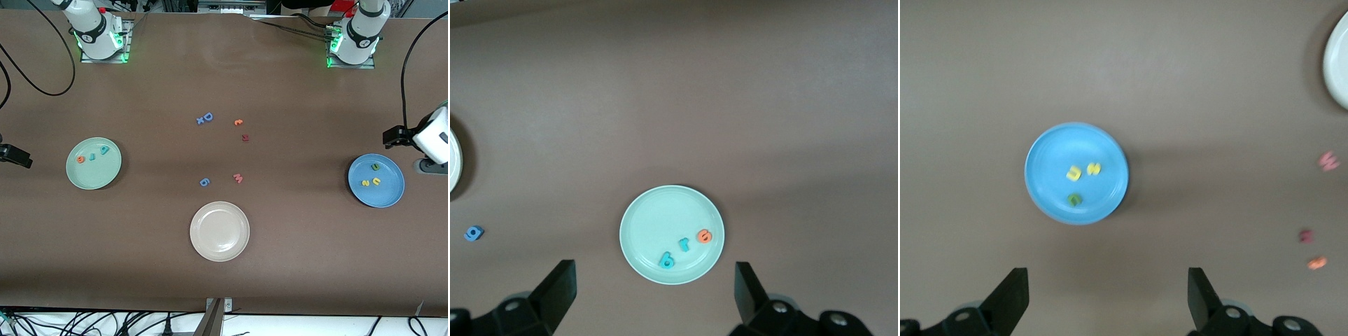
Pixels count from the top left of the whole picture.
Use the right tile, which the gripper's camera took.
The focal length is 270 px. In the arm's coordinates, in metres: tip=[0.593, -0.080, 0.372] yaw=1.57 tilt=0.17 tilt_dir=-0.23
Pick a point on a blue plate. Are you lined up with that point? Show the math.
Blue plate: pixel (1051, 160)
Going straight down, the gripper lands at: (1127, 154)
Error right in the image ≈ -0.151 m
Error up in the image ≈ -0.010 m
Image right, in the arm's axes = (cos(yaw), sin(yaw)) = (cos(1.57), sin(1.57)) = (0.001, 1.000)
Image up, in the arm's axes = (-sin(yaw), cos(yaw)) = (-1.000, 0.001)
Move = error right · image right + error up · image up = -0.151 · (0.001, 1.000) + (-0.010) · (-1.000, 0.001) = (0.010, -0.151) m
Target = tip + move = (0.593, -0.080) + (0.010, -0.151) = (0.603, -0.231) m
Length of the move = √(0.010² + (-0.151)²) = 0.151 m
Lined up (within 0.02 m)? 0.151 ≥ 0.02, so no
